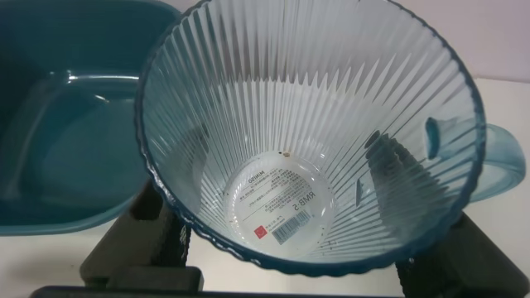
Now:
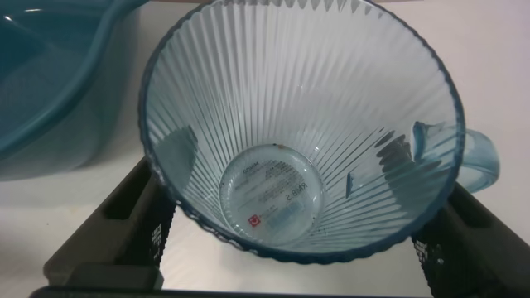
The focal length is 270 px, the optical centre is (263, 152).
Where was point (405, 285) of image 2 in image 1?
out of view
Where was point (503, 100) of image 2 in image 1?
hidden
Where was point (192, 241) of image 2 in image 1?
[214, 264]
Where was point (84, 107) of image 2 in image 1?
hidden
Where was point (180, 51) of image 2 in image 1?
on the gripper
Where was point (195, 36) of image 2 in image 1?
on the gripper
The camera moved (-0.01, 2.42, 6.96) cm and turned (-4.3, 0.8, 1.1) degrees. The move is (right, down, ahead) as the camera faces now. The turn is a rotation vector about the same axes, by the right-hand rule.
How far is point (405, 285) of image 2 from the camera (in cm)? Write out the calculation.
In image 1: out of view, so can't triangulate
Depth ≈ 15.6 cm
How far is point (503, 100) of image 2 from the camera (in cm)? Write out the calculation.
In image 1: hidden, so can't triangulate
Depth ≈ 22.0 cm
